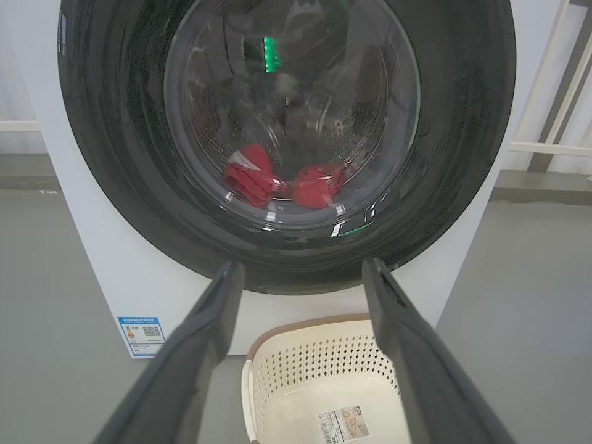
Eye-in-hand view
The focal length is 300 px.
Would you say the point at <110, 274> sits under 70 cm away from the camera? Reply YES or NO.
YES
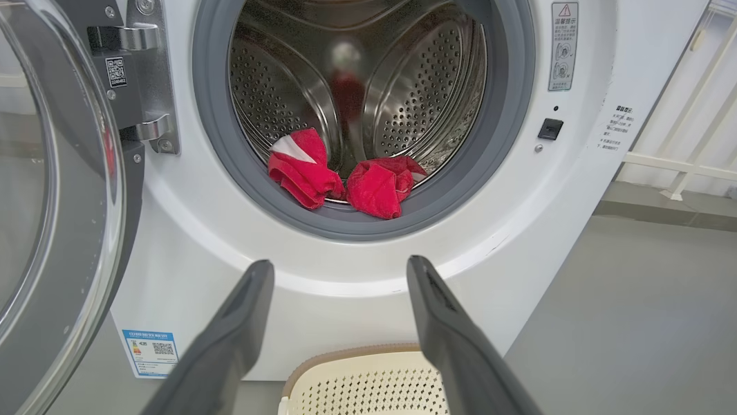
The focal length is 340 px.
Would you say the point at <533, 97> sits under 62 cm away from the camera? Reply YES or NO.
YES
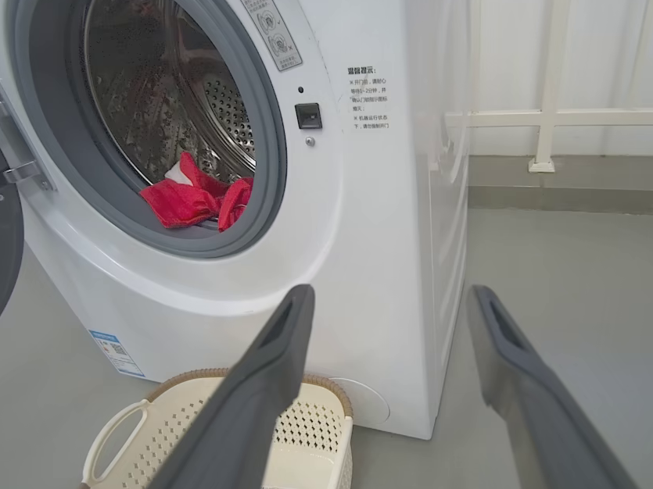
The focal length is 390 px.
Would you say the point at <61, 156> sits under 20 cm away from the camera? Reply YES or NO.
NO
